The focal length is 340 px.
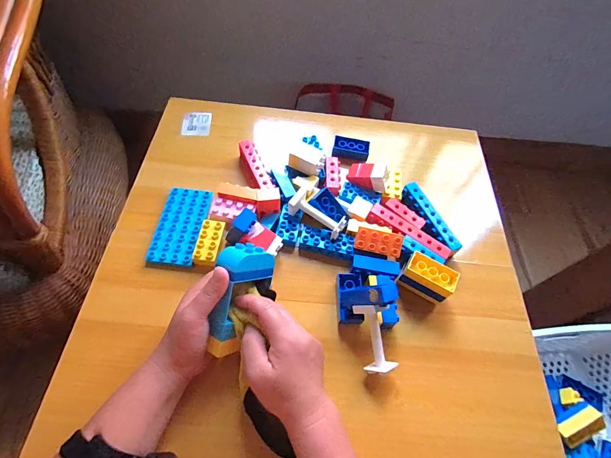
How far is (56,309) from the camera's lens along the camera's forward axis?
62.9 cm

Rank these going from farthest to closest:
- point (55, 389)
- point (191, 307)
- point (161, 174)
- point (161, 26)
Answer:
1. point (161, 26)
2. point (161, 174)
3. point (55, 389)
4. point (191, 307)

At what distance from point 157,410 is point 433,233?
1.367 ft

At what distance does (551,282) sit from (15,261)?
1146mm

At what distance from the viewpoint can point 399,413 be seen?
40.5 cm

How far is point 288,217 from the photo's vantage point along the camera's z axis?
0.505m

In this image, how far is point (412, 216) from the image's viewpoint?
0.518 metres

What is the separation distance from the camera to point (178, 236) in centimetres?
48.4

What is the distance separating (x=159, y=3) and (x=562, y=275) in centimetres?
129.7

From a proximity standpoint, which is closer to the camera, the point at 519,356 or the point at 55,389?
the point at 55,389

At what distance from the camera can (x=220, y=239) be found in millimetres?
480

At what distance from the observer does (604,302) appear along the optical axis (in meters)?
0.730

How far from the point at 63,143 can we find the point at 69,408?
61.9 cm

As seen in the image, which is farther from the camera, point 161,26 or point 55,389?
point 161,26

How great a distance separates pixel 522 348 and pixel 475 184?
291mm

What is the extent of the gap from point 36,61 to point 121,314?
610 mm

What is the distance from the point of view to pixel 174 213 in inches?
19.99

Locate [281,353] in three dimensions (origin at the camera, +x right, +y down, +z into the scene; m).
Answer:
(-0.024, 0.124, 0.338)

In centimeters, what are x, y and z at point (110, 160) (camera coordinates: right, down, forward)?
(-48.7, -17.1, 84.6)

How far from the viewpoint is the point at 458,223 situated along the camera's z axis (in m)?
0.612

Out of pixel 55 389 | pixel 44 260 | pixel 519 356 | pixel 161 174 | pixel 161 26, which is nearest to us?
pixel 55 389

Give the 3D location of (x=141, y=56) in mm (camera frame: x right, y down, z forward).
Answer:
(-495, -524, 1027)

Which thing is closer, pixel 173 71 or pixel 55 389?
pixel 55 389
